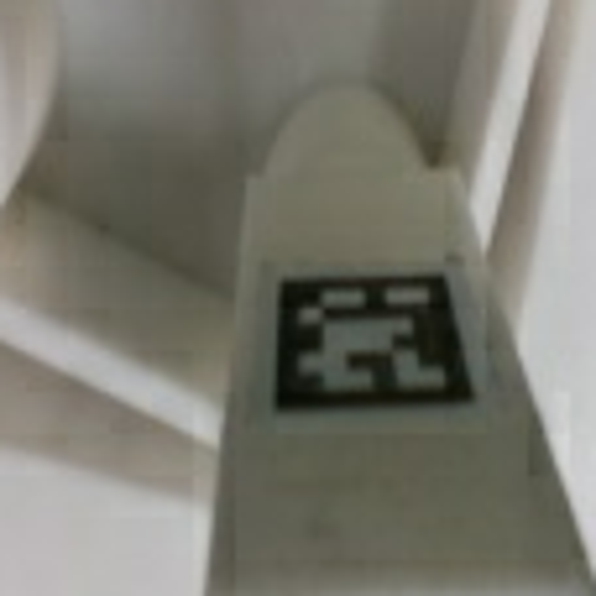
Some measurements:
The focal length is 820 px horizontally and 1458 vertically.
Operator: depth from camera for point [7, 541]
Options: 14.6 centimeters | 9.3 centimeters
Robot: 14.6 centimeters
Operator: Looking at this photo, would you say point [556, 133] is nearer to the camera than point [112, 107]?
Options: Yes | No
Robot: Yes
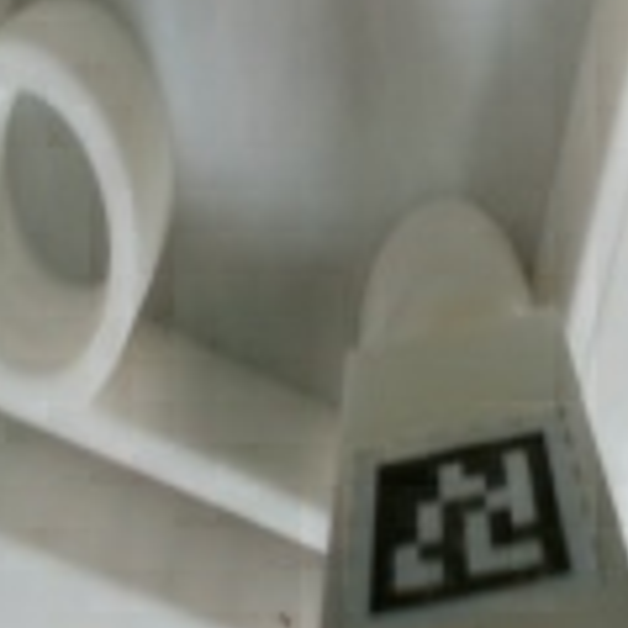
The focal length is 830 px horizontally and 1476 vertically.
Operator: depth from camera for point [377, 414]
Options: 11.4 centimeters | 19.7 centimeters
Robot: 11.4 centimeters
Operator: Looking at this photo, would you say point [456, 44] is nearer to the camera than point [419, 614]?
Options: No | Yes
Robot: No
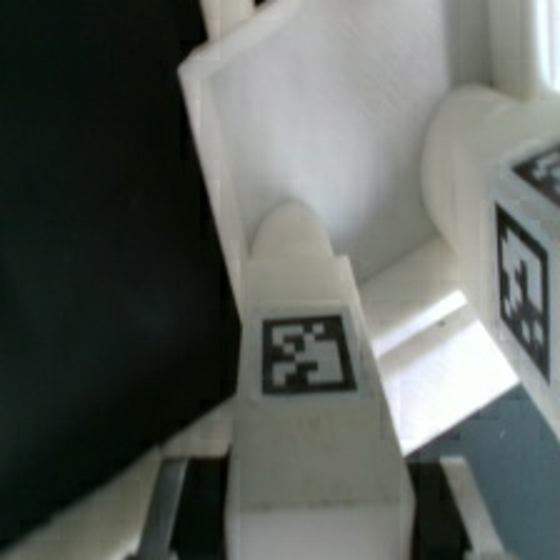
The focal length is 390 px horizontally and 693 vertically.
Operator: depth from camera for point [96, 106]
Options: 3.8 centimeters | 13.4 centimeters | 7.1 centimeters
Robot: 13.4 centimeters
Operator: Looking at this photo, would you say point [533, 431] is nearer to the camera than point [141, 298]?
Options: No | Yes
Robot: No
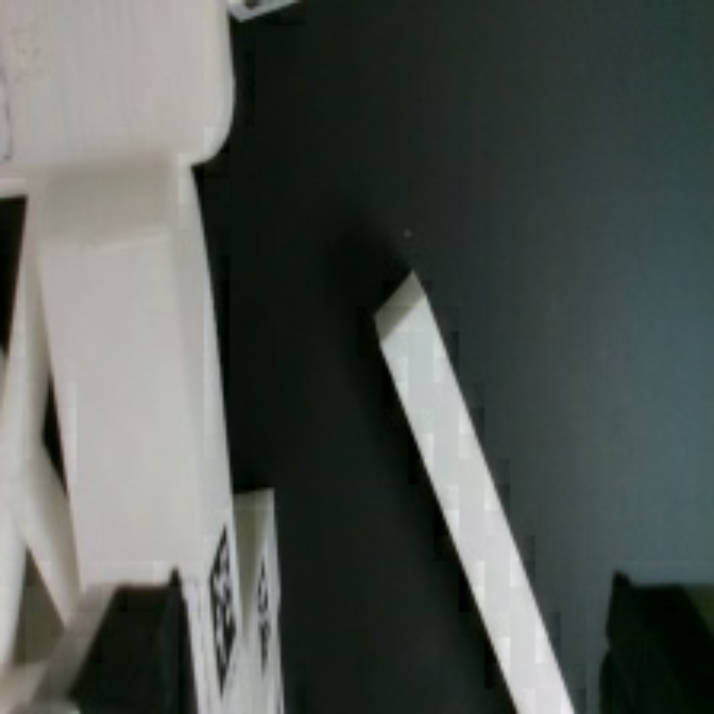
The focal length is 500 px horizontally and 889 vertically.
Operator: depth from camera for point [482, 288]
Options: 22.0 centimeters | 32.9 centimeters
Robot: 22.0 centimeters
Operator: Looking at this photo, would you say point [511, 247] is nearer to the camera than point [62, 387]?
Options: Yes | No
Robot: No
